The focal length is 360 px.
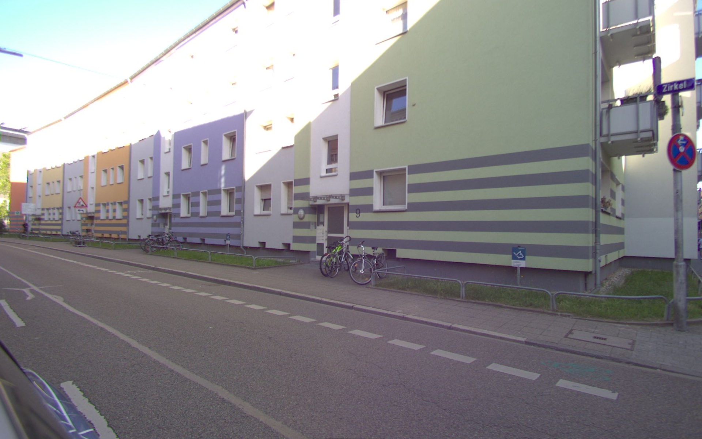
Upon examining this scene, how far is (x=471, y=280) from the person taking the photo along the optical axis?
9967mm

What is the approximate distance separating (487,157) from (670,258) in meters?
10.6

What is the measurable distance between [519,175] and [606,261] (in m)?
3.32

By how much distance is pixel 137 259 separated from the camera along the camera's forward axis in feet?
56.6

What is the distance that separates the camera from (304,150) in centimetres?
1441

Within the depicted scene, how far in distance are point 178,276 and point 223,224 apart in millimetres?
6142

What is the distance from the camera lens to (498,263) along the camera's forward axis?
30.7 ft

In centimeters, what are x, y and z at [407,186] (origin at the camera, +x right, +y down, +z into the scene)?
(191, -94, 1120)

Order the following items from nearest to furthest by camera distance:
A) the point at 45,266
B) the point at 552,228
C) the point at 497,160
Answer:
the point at 552,228 < the point at 497,160 < the point at 45,266

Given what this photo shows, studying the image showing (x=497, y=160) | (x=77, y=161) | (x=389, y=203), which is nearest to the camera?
(x=497, y=160)

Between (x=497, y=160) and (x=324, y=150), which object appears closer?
(x=497, y=160)

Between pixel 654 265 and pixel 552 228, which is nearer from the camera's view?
pixel 552 228

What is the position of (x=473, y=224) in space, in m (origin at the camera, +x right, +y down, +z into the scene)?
(3.44, 0.16, 9.82)

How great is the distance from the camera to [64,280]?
34.0 feet

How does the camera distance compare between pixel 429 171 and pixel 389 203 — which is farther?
pixel 389 203

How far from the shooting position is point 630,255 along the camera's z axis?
15.0 metres

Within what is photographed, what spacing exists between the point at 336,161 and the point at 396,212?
4989 mm

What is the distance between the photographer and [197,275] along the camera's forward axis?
11926 mm

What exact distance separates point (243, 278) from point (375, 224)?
4.47 meters

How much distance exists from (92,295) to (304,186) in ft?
25.9

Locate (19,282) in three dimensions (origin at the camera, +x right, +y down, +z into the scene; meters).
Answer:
(-8.60, 1.65, 9.63)

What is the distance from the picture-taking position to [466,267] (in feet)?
33.0

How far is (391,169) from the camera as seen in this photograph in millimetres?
11651
